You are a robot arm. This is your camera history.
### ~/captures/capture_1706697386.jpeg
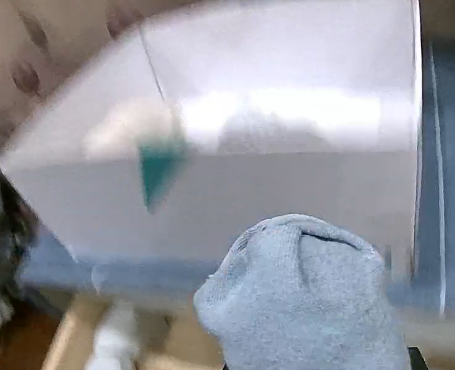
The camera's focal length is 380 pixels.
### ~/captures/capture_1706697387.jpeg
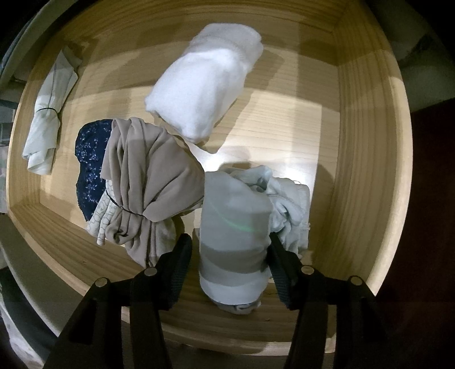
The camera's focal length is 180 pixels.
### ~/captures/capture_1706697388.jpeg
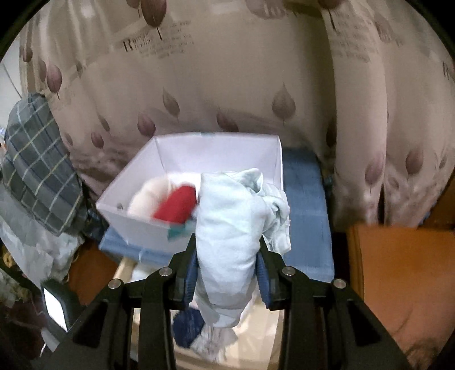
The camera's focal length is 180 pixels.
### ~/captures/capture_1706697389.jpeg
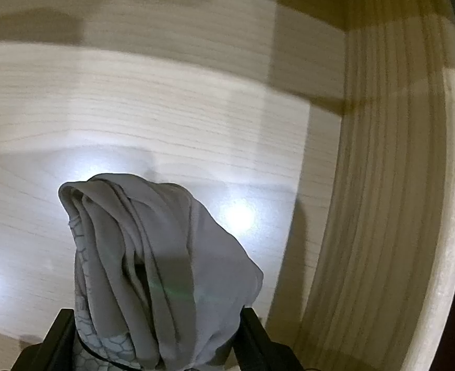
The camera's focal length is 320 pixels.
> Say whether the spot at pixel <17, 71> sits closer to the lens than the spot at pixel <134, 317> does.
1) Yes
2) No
2
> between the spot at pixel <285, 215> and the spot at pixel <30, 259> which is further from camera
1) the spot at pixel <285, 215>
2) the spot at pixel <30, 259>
1
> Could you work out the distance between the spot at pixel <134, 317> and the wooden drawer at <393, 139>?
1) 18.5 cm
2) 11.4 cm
2
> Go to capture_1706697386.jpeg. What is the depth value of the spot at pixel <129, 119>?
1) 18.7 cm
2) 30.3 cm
2
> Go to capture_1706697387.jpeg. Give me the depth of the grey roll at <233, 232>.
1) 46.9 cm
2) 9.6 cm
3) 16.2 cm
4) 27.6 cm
2
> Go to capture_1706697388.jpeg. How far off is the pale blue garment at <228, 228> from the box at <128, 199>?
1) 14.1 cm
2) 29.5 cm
2
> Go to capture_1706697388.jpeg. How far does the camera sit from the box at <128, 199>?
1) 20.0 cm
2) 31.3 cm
2
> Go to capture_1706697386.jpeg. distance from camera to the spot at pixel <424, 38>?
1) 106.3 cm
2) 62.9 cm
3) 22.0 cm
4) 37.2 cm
4
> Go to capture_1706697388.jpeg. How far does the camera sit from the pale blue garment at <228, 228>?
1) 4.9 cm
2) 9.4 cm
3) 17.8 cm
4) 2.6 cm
2
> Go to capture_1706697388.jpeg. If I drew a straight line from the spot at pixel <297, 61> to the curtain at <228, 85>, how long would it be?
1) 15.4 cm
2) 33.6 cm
1
